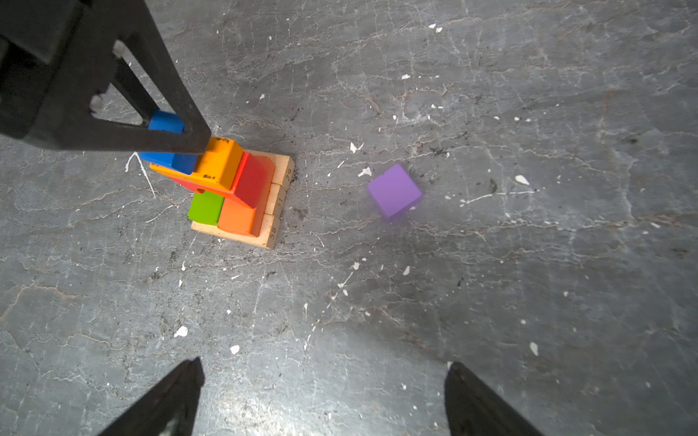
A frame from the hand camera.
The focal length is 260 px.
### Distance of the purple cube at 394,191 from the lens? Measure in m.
0.197 metres

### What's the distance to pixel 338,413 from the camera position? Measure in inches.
7.0 inches

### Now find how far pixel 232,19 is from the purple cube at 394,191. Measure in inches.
10.9 inches

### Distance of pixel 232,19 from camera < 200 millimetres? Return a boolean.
false

